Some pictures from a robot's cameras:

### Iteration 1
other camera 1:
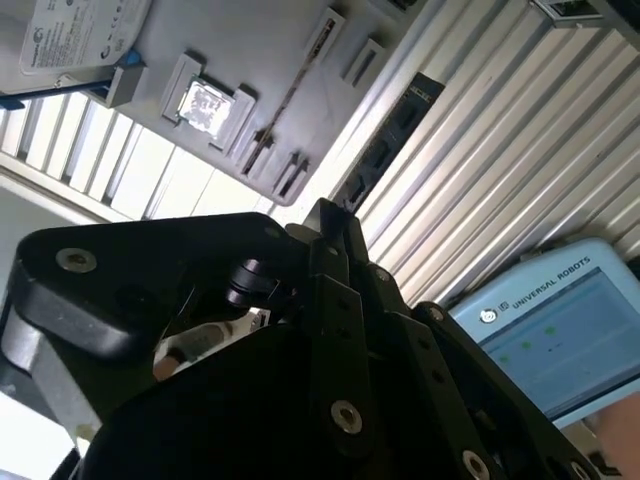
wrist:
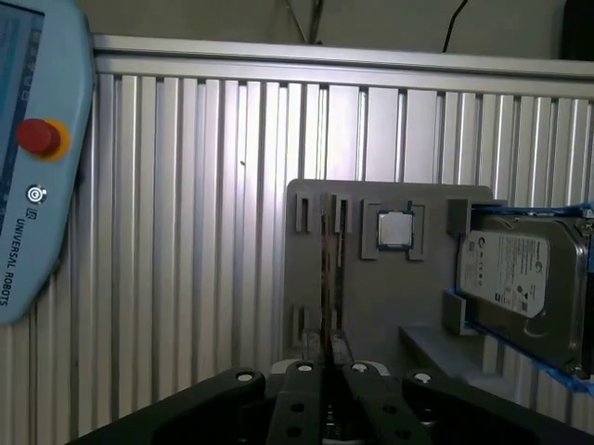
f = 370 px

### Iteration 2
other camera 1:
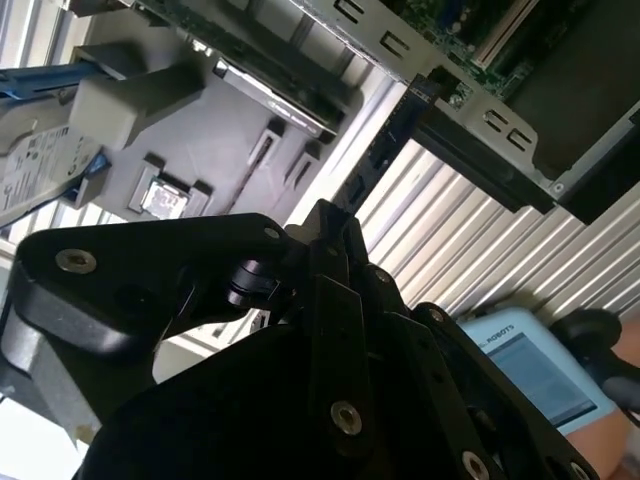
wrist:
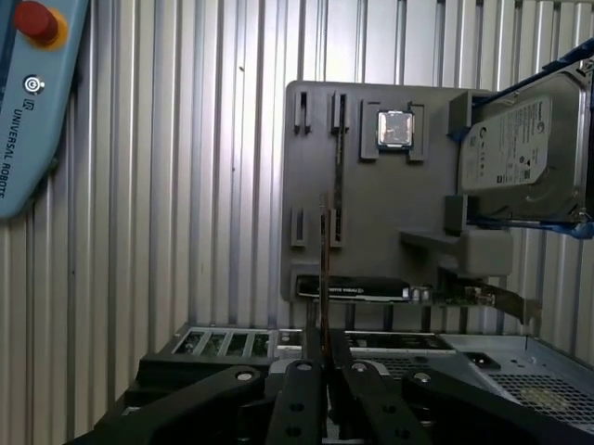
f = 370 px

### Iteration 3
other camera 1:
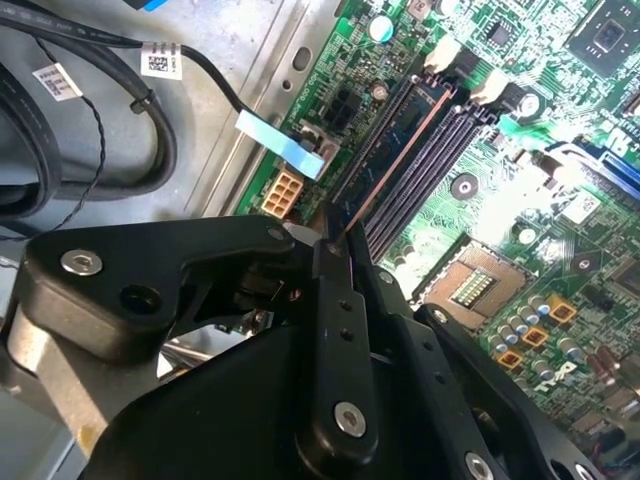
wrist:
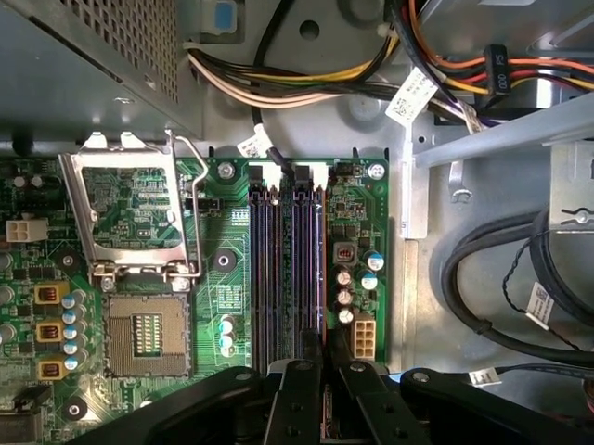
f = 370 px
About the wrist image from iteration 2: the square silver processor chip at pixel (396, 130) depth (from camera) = 344 millimeters
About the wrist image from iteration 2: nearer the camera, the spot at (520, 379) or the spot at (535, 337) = the spot at (520, 379)
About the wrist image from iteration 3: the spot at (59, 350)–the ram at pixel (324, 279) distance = 135 millimeters
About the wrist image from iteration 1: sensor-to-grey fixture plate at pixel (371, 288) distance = 362 millimeters
